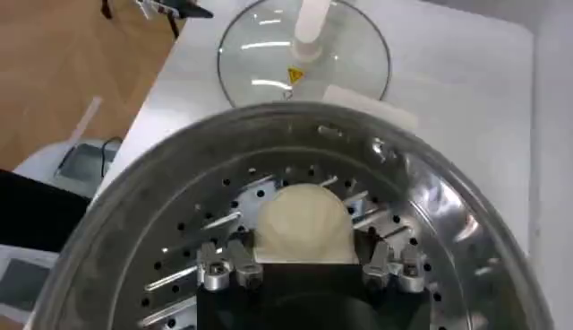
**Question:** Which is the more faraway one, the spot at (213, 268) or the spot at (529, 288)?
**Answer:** The spot at (529, 288)

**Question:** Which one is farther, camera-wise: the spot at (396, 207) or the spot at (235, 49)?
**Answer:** The spot at (235, 49)

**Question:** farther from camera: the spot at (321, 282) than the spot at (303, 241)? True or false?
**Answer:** False

